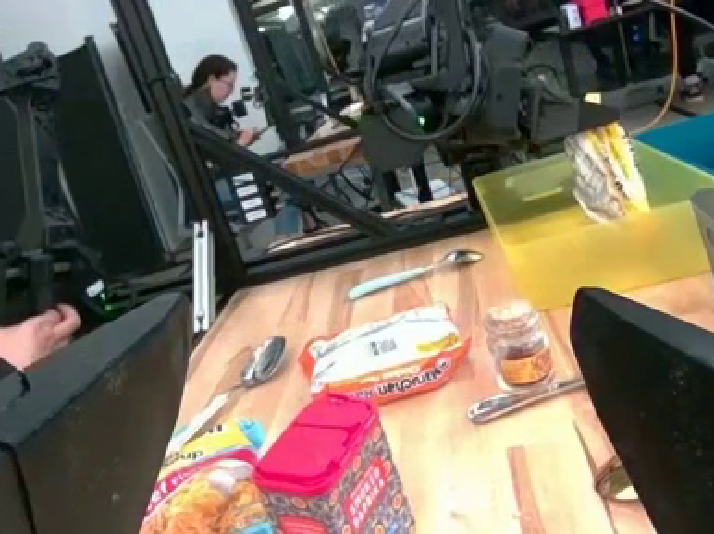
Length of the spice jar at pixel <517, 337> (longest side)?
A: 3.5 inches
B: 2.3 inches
B

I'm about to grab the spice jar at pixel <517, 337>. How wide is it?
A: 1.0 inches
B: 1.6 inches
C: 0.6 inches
B

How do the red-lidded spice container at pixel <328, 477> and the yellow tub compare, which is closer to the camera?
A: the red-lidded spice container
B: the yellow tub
A

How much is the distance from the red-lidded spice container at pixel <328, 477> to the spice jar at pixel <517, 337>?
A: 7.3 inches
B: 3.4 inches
A

